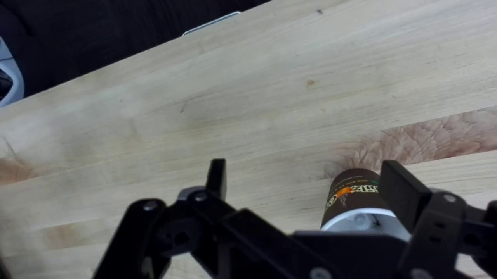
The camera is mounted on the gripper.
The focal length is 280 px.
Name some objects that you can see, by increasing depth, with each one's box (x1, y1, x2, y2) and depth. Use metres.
1. brown paper cup: [321, 169, 410, 241], 0.223 m
2. white plastic object: [347, 214, 375, 230], 0.300 m
3. white plastic object: [0, 37, 24, 107], 1.249 m

